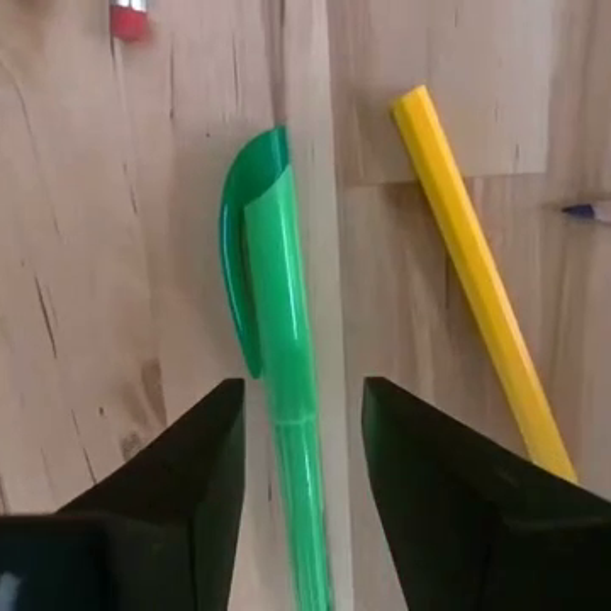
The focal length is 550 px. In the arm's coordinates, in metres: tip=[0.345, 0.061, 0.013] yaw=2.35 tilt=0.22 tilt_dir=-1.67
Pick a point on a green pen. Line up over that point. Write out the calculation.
Green pen: at (282, 323)
Going straight down, the gripper lands at: (314, 375)
Offset right in the image ≈ -0.007 m
Offset up in the image ≈ 0.013 m
Image right, in the arm's axes = (cos(yaw), sin(yaw)) = (cos(2.35), sin(2.35)) = (-0.703, 0.711)
Image up, in the arm's axes = (-sin(yaw), cos(yaw)) = (-0.711, -0.703)
Move = offset right × image right + offset up × image up = -0.007 × (-0.703, 0.711) + 0.013 × (-0.711, -0.703) = (-0.004, -0.014) m
New position = tip + move = (0.345, 0.061) + (-0.004, -0.014) = (0.341, 0.047) m
Length of the move = √((-0.004)² + (-0.014)²) = 0.015 m
Lined up already (within 0.02 m)? 0.015 < 0.02, so yes
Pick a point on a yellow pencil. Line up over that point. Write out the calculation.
Yellow pencil: at (477, 280)
Going straight down, the gripper lands at: (314, 375)
Offset right in the image ≈ 0.033 m
Offset up in the image ≈ 0.022 m
Image right, in the arm's axes = (cos(yaw), sin(yaw)) = (cos(2.35), sin(2.35)) = (-0.703, 0.711)
Image up, in the arm's axes = (-sin(yaw), cos(yaw)) = (-0.711, -0.703)
Move = offset right × image right + offset up × image up = 0.033 × (-0.703, 0.711) + 0.022 × (-0.711, -0.703) = (-0.039, 0.008) m
New position = tip + move = (0.345, 0.061) + (-0.039, 0.008) = (0.306, 0.069) m
Length of the move = √((-0.039)² + 0.008²) = 0.040 m
Lined up already (within 0.02 m)? 0.040 ≥ 0.02, so no
